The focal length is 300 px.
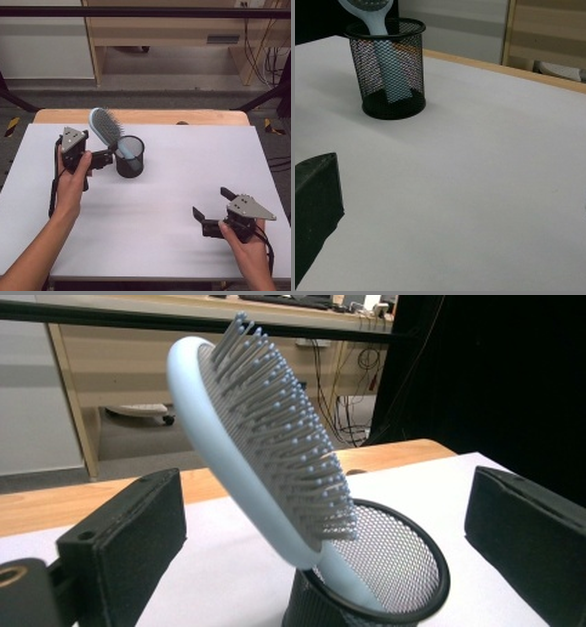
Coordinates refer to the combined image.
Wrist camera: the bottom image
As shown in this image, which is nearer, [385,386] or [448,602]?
[448,602]

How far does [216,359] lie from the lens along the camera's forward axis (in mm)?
104

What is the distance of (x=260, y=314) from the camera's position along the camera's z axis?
4.005 feet

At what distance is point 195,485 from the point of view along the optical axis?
38.7 cm

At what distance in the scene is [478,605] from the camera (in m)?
0.27

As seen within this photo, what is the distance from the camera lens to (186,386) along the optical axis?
93mm

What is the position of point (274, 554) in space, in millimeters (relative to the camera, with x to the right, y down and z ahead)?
(-18, 88, 284)

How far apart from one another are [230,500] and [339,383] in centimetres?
138.6

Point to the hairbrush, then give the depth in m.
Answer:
(256, 454), 0.106 m

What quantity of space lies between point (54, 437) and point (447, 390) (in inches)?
66.21

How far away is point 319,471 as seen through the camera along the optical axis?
0.385 ft

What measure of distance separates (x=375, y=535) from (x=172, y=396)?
0.17m

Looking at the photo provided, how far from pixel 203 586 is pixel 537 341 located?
137.2 centimetres

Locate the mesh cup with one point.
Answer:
(436,586)

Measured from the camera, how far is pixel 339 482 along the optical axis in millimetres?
127

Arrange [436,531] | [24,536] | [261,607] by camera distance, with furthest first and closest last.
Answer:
1. [436,531]
2. [24,536]
3. [261,607]

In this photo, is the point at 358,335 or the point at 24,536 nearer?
the point at 24,536

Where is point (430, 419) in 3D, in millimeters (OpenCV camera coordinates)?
(675, -209, 1475)

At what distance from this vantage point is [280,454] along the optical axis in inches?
4.34
